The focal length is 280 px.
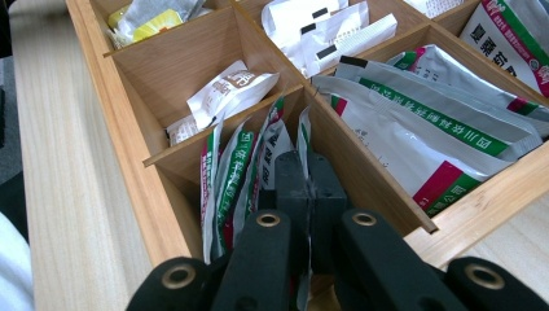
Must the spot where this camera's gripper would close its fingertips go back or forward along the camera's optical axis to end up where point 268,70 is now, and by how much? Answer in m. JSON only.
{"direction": "forward", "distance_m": 0.033}

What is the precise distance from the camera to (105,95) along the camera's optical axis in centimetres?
12.3

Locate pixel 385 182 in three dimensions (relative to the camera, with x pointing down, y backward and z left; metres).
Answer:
(0.009, -0.095, -0.037)

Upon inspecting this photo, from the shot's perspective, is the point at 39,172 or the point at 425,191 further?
the point at 39,172

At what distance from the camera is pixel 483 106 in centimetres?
10.1

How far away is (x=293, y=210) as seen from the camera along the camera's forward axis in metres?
0.079

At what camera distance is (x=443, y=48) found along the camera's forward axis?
0.419 ft

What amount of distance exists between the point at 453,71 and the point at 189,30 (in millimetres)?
128

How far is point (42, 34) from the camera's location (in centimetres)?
26.9

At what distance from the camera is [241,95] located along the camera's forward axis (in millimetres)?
135

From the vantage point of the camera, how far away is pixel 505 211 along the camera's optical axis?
0.086m

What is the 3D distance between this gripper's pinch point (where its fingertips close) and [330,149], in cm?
1.8

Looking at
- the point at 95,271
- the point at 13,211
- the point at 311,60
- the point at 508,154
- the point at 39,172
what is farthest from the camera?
the point at 13,211

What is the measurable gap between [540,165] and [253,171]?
95 mm

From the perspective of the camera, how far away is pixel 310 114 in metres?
0.118

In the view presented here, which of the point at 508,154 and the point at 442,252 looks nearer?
the point at 442,252

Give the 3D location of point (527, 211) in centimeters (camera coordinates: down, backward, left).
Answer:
(3.2, -15.8, -14.4)

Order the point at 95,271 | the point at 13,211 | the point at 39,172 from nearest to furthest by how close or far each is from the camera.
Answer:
the point at 95,271 → the point at 39,172 → the point at 13,211

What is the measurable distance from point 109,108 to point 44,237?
0.360 feet

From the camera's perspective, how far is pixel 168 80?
16.4 cm

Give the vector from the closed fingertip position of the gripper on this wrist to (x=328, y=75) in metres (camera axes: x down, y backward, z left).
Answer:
(-0.039, -0.004, -0.014)

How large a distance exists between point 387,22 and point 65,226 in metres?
0.215

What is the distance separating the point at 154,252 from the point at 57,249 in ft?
0.398

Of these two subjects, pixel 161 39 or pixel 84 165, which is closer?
pixel 161 39

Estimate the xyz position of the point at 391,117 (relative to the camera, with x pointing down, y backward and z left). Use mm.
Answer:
(-15, -111, -46)

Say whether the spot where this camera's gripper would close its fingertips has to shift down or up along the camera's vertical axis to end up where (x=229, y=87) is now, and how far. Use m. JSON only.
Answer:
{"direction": "up", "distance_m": 0.041}
